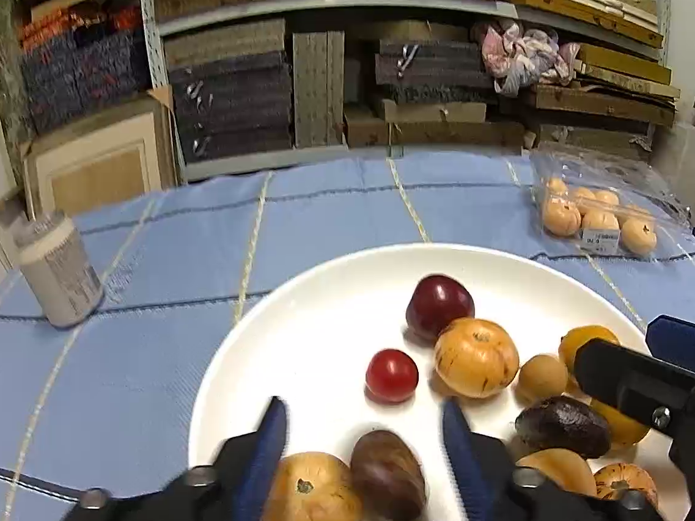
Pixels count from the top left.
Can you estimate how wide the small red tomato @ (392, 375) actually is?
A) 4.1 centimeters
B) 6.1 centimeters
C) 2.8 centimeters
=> C
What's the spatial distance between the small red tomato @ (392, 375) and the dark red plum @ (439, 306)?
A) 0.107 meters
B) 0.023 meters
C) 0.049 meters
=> C
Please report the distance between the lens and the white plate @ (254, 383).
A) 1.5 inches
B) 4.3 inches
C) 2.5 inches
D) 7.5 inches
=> D
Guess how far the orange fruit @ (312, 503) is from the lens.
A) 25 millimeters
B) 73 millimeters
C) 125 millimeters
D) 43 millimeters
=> C
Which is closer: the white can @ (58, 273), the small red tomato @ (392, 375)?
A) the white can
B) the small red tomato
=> B
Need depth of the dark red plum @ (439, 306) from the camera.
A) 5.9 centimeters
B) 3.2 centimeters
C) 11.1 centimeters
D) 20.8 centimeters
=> D
